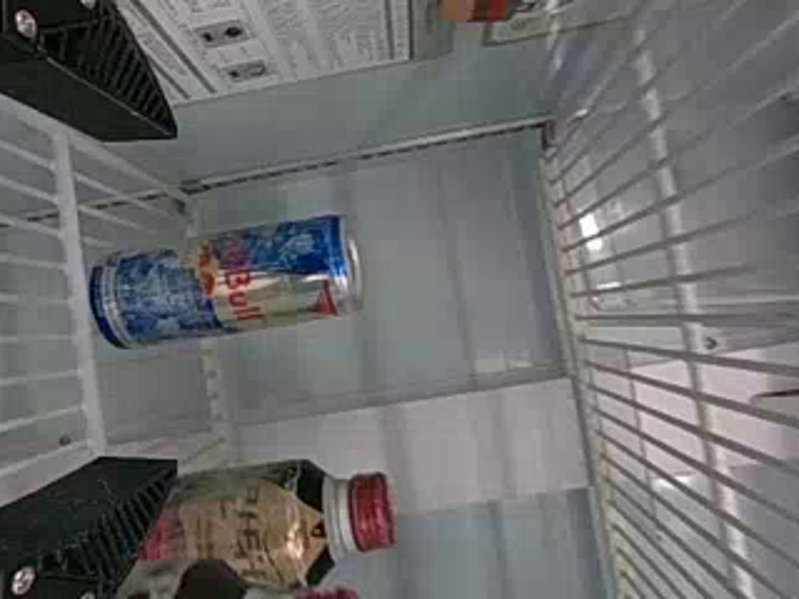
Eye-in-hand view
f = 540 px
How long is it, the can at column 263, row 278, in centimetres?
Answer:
It's about 13.3 centimetres long.
